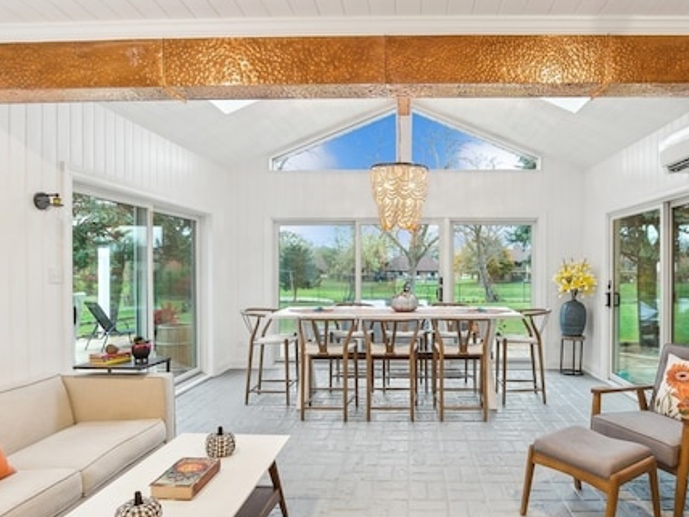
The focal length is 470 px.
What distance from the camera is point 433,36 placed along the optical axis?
2.47 m

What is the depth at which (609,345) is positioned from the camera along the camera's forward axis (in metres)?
4.92

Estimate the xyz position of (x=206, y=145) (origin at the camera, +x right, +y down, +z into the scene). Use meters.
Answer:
(-1.47, -1.23, 5.42)

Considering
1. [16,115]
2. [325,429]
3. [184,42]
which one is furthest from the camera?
[325,429]

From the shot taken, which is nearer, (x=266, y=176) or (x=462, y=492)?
(x=462, y=492)

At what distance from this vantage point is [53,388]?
304 centimetres

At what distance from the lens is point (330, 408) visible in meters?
4.08

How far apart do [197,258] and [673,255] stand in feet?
16.7

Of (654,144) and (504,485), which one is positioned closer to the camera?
(504,485)

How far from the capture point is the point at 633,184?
4.37 metres

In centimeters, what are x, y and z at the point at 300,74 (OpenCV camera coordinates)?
(-22, -98, 257)

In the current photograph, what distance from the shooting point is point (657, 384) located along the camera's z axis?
269 centimetres

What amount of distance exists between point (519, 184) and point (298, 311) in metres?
3.29

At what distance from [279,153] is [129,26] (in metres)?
3.64

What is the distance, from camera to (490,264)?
19.4 ft

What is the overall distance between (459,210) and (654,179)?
236 cm

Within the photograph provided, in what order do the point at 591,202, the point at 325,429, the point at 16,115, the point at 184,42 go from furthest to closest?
the point at 591,202 → the point at 325,429 → the point at 16,115 → the point at 184,42

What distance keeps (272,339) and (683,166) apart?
3970 mm

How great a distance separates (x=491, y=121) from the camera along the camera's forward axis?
5.53 m

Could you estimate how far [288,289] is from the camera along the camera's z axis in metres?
6.32

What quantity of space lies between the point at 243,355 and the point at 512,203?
400 cm

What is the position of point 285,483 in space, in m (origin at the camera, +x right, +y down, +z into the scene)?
(-0.35, 1.40, 2.92)

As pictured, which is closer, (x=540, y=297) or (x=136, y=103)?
(x=136, y=103)
